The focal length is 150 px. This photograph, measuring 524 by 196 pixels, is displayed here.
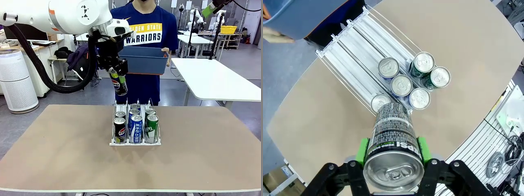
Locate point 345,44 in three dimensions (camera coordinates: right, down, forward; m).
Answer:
(-0.170, -0.196, 0.476)

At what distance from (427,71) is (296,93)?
0.477 m

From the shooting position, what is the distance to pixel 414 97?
0.339 metres

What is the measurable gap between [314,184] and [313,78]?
19.30 inches

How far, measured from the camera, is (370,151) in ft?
0.358

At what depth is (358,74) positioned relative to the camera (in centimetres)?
47.9

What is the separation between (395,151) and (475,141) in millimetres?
674

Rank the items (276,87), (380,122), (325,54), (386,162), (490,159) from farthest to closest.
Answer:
(276,87), (490,159), (325,54), (380,122), (386,162)

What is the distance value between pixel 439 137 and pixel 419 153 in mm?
409

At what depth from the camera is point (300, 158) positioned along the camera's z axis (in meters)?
0.482

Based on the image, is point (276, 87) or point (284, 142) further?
point (276, 87)

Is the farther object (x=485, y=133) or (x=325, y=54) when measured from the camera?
(x=485, y=133)

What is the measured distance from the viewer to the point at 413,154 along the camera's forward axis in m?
0.103

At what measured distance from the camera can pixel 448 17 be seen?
1.582 feet

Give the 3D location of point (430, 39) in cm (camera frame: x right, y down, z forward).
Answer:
(13.0, -21.1, 48.2)

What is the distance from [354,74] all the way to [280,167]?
5.313 feet

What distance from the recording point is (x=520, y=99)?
23.85 inches

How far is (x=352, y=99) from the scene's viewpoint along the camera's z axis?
482 mm

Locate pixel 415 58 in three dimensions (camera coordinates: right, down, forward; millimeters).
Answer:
(53, -98, 341)

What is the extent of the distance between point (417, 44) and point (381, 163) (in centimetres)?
45.5

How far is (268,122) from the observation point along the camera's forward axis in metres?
1.338

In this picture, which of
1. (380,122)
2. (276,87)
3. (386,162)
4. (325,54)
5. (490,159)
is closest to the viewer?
(386,162)

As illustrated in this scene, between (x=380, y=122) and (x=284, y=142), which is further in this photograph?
(x=284, y=142)
